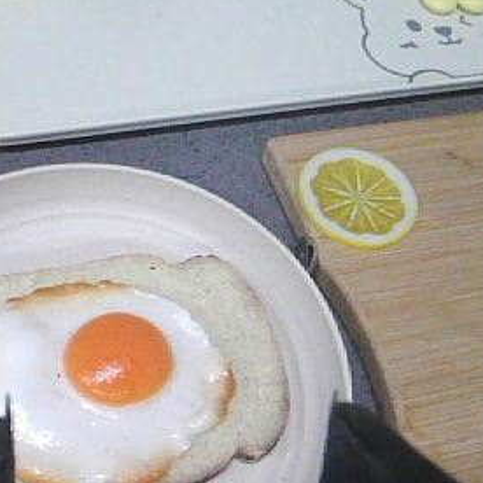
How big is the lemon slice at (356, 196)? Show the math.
Real size ≈ 5.9 cm
Opposite edges: (299, 175), (415, 219)
Size in pixels = sqrt((415 - 299)^2 + (219 - 175)^2) = 124 px
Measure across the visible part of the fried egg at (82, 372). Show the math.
Real size ≈ 8.9 cm
Opposite edges: (11, 301), (173, 463)
Size in pixels = sqrt((173 - 11)^2 + (463 - 301)^2) = 229 px
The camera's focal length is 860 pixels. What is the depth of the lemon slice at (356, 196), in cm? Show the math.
Distance from the camera = focal length * real size / size in pixels = 860 * 5.9 / 124 = 40.9 cm
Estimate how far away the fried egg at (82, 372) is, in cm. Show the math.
Distance from the camera = focal length * real size / size in pixels = 860 * 8.9 / 229 = 33.4 cm
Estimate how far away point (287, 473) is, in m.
0.336
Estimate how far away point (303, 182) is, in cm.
40.9
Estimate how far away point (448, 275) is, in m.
0.394
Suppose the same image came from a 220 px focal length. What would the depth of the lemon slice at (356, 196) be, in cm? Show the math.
Distance from the camera = focal length * real size / size in pixels = 220 * 5.9 / 124 = 10.5 cm
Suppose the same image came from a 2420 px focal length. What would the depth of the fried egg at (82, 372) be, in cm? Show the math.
Distance from the camera = focal length * real size / size in pixels = 2420 * 8.9 / 229 = 94.1 cm
